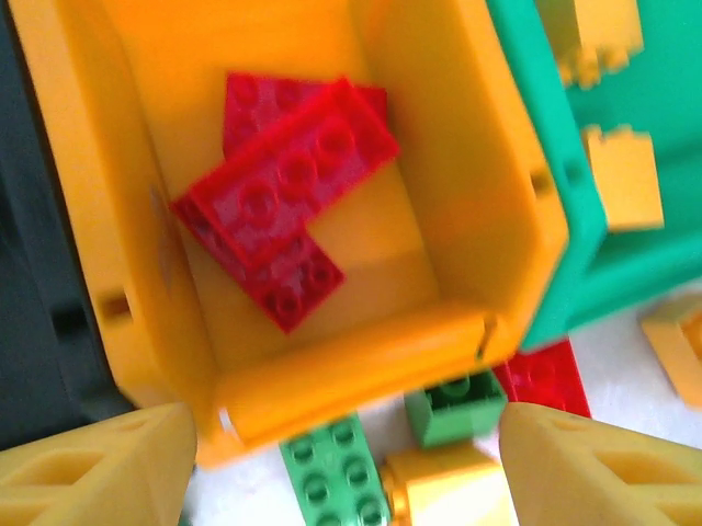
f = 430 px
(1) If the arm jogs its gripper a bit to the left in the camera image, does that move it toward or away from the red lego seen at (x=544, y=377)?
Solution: Away from.
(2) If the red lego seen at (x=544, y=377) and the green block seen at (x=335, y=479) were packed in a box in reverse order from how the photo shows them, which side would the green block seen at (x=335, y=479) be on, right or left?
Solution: Right.
